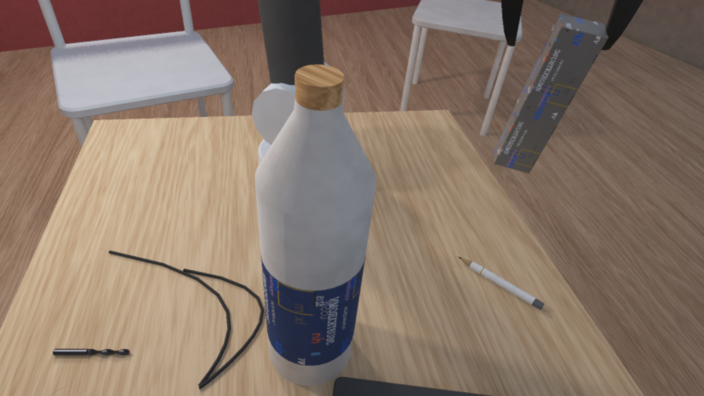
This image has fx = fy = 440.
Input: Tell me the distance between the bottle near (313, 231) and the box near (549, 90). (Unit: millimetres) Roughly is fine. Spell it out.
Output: three hundred fifty millimetres
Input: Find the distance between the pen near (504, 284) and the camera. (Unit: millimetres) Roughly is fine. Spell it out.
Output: five hundred forty-eight millimetres
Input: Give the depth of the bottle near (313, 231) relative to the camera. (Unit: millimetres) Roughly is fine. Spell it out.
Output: two hundred ninety-six millimetres
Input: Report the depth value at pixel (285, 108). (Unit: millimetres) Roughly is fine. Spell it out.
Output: five hundred eighty-three millimetres
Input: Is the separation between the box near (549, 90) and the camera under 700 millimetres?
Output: yes
